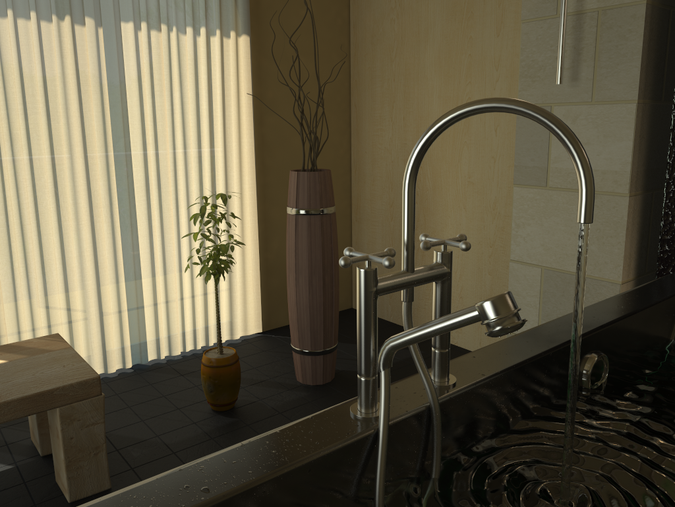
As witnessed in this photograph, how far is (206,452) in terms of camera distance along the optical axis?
2146mm

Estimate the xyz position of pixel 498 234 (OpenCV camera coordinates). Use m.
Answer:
(0.78, -0.05, 2.83)

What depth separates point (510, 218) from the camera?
9.04 ft

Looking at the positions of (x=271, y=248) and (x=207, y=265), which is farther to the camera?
(x=271, y=248)

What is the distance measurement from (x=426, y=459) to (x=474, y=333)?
7.18 feet

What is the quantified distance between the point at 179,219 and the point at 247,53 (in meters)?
0.92

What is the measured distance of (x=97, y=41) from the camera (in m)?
2.55

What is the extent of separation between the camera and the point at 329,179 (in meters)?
2.54

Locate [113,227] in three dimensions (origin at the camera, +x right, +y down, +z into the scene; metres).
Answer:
(-1.04, -0.08, 2.72)

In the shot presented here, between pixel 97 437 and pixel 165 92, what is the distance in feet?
5.27

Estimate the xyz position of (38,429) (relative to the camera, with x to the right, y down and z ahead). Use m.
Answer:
(-1.08, 0.66, 2.10)

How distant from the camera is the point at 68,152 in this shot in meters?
2.55

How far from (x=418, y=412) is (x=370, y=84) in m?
2.75

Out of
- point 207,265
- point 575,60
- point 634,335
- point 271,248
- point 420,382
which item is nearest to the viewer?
point 420,382

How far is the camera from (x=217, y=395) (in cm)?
240

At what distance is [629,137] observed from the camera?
1.96 metres

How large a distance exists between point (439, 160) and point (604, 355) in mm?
1940

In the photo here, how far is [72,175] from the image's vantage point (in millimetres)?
2576

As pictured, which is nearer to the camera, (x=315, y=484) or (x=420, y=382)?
(x=315, y=484)

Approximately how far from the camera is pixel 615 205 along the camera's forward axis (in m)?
2.03

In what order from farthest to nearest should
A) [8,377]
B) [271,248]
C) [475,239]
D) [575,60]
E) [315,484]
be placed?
[271,248]
[475,239]
[575,60]
[8,377]
[315,484]

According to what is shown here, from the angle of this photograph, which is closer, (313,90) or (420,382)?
(420,382)

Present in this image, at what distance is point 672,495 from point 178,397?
6.94 feet
